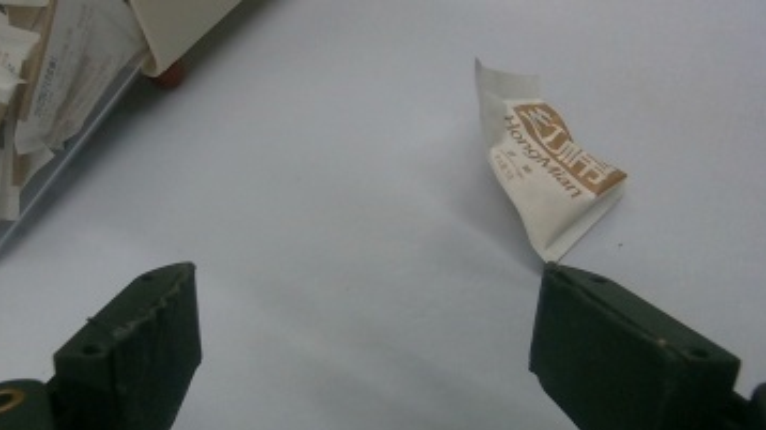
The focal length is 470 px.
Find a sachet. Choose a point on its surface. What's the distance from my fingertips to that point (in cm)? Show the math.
Where the fingertips would meet: at (359, 283), depth ~ 11.2 cm
Sachet: at (548, 176), depth ~ 14.6 cm
Ahead = object depth - fingertip depth = 14.6 - 11.2 = 3.4 cm
Right of the fingertips ~ 6.3 cm
Down from the fingertips ~ -3.2 cm
Total distance = sqrt(ahead**2 + right**2 + down**2) = sqrt(3.4**2 + 6.3**2 + (-3.2)**2) = 7.8 cm
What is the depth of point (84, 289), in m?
0.156
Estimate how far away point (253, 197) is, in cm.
17.1
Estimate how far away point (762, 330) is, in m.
0.127
